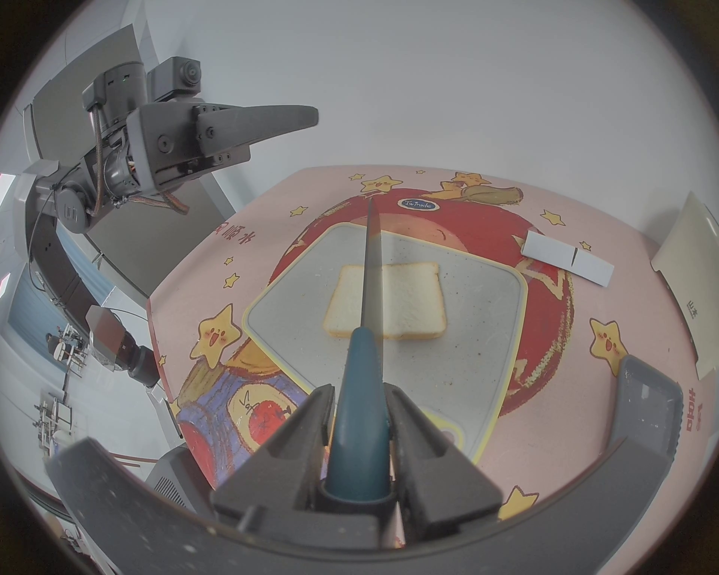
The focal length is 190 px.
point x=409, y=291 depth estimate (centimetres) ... 16.8
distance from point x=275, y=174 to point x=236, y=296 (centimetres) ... 64.2
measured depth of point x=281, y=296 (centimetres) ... 21.5
